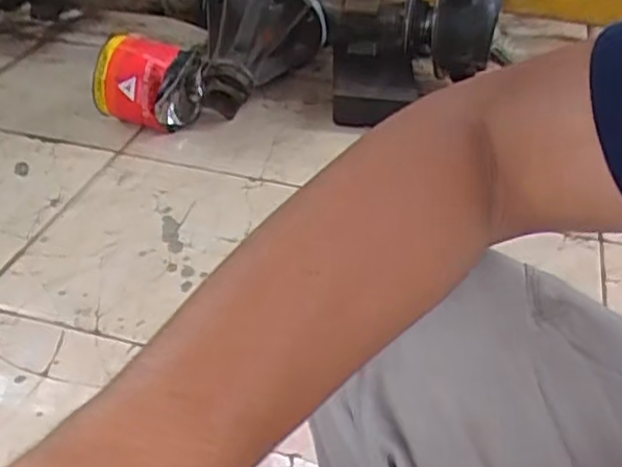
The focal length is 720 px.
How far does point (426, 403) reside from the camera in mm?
312

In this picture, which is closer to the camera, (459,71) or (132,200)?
(132,200)

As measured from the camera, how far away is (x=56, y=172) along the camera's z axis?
113.9cm

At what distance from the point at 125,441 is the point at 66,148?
1079mm

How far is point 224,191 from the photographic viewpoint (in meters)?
1.152

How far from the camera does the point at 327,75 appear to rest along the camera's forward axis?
139.7cm

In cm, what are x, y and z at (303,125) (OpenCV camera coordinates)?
(-1.3, -18.9, 126.0)

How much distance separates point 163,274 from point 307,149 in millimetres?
364

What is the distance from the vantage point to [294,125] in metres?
1.259

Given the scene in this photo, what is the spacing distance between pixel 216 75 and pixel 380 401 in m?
1.004

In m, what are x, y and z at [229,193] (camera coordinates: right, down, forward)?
(-0.130, -0.064, 1.155)

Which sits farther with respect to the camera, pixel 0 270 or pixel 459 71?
pixel 459 71

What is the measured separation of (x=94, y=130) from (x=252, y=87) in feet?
0.950

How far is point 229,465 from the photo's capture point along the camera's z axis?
0.693 feet

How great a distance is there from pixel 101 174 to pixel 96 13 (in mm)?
468

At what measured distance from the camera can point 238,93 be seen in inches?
49.20

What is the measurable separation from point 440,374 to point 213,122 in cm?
103.1

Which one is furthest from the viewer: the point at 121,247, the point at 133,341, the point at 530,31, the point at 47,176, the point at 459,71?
the point at 530,31

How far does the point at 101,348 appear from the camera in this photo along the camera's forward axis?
0.888 m

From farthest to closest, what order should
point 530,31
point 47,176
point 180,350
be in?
point 530,31, point 47,176, point 180,350

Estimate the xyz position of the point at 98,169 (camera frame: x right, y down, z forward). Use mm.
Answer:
(-344, -104, 1160)

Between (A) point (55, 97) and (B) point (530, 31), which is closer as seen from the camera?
(A) point (55, 97)

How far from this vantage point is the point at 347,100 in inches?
48.91
